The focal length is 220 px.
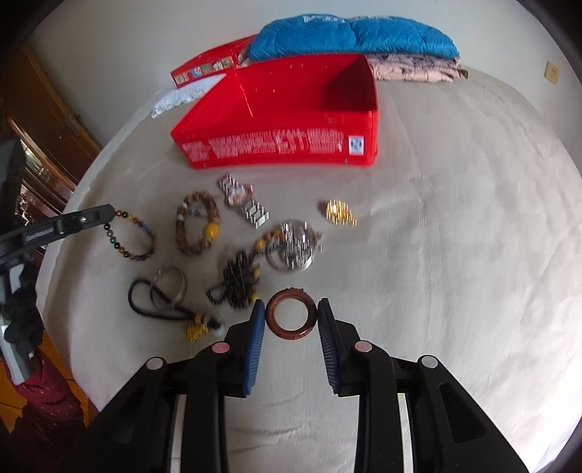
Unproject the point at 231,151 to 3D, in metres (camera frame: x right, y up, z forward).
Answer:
(-0.071, 0.114, 0.242)

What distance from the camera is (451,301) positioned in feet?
0.479

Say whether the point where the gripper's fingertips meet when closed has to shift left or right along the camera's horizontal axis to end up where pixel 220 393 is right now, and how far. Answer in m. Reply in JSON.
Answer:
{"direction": "left", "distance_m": 0.024}

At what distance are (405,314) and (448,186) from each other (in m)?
0.148

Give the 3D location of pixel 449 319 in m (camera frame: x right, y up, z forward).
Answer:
(0.128, -0.058, 0.141)

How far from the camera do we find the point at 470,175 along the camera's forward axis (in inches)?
7.54

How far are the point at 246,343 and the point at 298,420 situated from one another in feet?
0.350

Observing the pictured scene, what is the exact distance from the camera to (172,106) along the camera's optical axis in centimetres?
46.2

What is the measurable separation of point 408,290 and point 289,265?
10.2 centimetres

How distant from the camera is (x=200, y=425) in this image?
4.2 cm

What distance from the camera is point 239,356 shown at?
76 mm

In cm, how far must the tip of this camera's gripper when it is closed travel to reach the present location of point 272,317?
1.3

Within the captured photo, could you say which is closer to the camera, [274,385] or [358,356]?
[358,356]

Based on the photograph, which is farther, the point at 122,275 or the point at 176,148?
the point at 176,148

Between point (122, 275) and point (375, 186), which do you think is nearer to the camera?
point (375, 186)

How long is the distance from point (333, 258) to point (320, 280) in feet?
0.072

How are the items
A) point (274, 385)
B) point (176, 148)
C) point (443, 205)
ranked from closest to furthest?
point (274, 385), point (443, 205), point (176, 148)

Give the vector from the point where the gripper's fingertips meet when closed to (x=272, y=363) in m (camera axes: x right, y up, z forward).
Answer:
(-0.015, -0.053, 0.027)

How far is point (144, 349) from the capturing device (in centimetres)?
18.0

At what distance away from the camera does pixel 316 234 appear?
7.69 inches

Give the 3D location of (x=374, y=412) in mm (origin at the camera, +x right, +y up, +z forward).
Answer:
(23, -45, 46)

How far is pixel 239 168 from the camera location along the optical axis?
0.261 m

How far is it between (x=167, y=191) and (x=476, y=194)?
39.7cm

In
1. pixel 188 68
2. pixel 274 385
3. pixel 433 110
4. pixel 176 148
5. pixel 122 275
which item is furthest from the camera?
pixel 188 68

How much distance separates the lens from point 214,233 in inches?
8.53

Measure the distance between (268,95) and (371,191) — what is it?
0.998 feet

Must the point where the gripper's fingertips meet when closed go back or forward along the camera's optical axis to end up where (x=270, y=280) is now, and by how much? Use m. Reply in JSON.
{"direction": "forward", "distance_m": 0.059}
